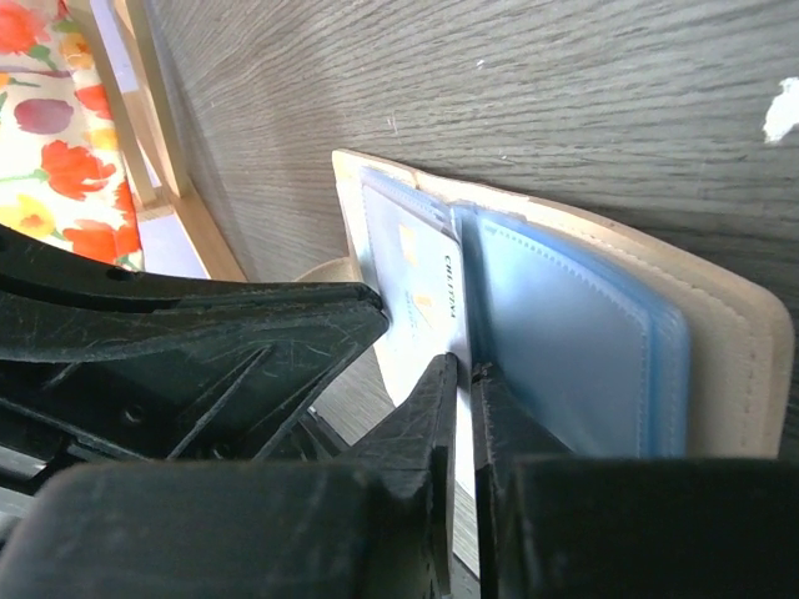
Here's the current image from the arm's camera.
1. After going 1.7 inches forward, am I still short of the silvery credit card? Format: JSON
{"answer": false}
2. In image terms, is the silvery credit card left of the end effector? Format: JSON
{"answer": true}
